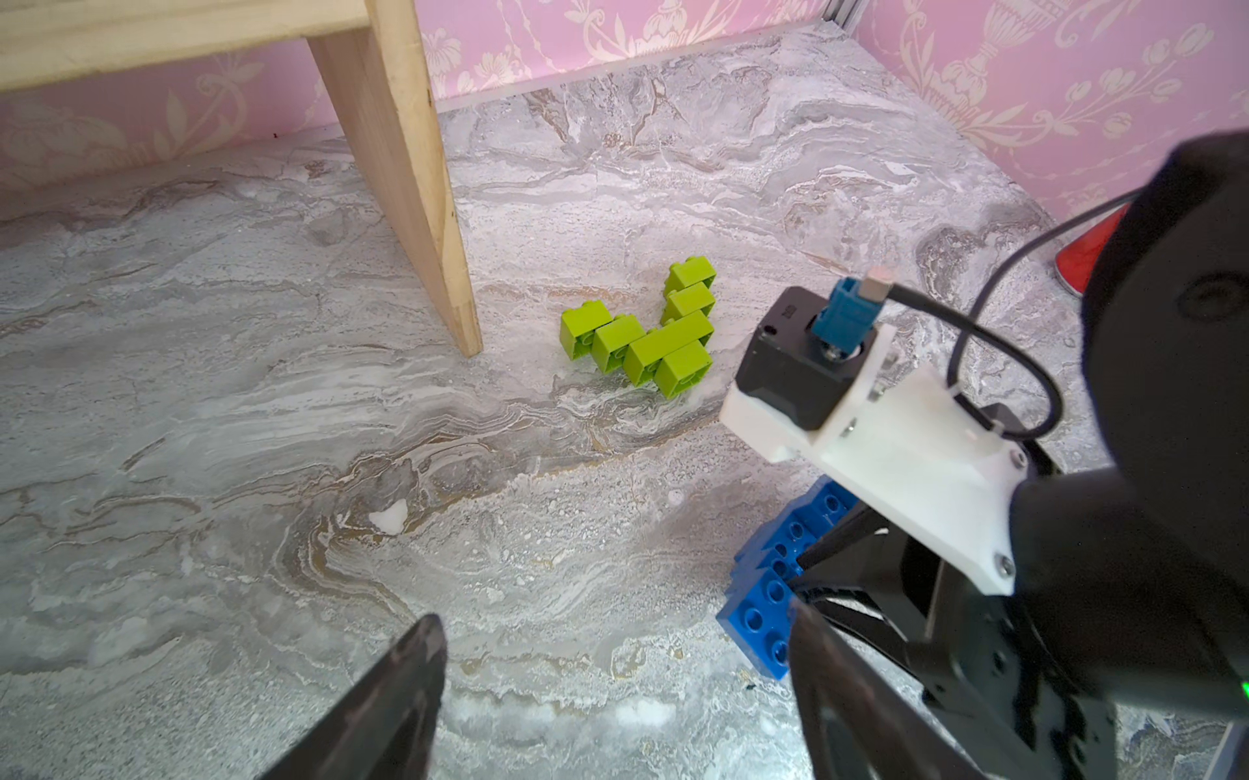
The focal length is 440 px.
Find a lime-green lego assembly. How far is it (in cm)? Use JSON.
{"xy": [691, 299], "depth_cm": 32.8}
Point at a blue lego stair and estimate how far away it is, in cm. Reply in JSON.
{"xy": [752, 615], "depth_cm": 19.9}
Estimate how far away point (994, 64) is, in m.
0.549
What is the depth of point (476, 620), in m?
0.247
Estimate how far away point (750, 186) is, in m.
0.443
